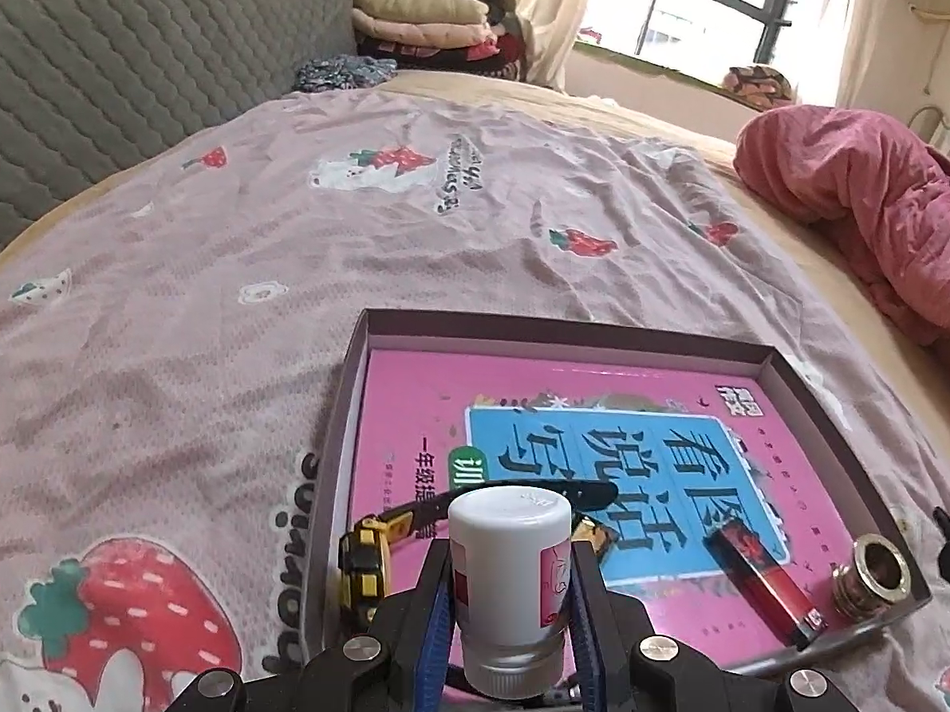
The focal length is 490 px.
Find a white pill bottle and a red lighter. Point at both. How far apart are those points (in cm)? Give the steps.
White pill bottle: pixel (508, 533), depth ≈ 9.5 cm
Red lighter: pixel (765, 584), depth ≈ 20.8 cm
Offset in the image plane ≈ 13.4 cm
Depth offset = 20.8 - 9.5 = 11.3 cm
Total distance = √(offset in the image plane² + depth offset²) = √(13.4² + 11.3²) = 17.5 cm
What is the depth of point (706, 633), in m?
0.20
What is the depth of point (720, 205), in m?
0.61
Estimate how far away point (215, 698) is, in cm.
6.1
